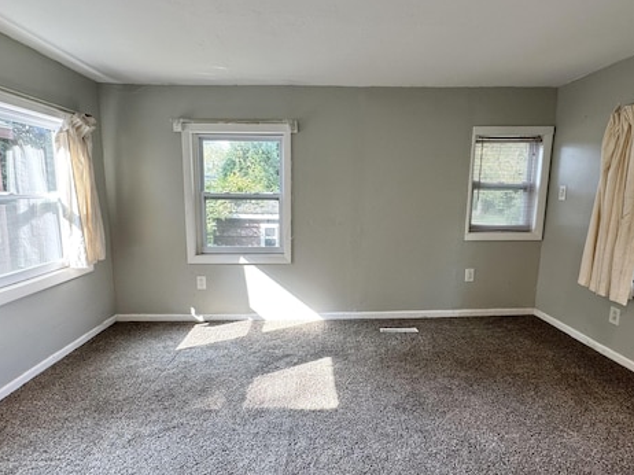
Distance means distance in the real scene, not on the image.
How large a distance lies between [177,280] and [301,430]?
2063 millimetres

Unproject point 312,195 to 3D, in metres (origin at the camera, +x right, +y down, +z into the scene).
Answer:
(-0.04, -0.40, 3.31)

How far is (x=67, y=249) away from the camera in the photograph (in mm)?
2786

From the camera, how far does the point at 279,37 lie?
85.1 inches

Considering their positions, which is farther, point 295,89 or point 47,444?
point 295,89

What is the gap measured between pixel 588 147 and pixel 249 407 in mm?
3291

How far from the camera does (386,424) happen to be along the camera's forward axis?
193 cm

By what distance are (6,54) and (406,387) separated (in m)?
3.28

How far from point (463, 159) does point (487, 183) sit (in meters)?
0.36

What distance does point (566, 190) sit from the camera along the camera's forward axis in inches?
122

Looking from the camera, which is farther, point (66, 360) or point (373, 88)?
point (373, 88)

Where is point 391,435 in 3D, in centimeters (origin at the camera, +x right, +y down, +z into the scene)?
(40, 105, 184)

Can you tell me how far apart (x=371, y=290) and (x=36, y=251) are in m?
2.76

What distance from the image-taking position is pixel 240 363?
104 inches

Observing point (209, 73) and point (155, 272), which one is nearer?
point (209, 73)

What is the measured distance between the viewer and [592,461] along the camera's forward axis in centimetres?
164

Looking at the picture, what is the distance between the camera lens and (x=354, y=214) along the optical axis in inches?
132

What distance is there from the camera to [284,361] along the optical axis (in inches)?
104

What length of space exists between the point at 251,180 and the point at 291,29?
5.01ft

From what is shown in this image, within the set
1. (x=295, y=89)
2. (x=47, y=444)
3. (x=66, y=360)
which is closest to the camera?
(x=47, y=444)

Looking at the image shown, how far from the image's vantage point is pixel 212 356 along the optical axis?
108 inches

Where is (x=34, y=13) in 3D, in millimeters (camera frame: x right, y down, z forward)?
(-1513, -1206, 1903)

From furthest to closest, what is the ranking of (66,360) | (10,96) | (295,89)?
(295,89), (66,360), (10,96)
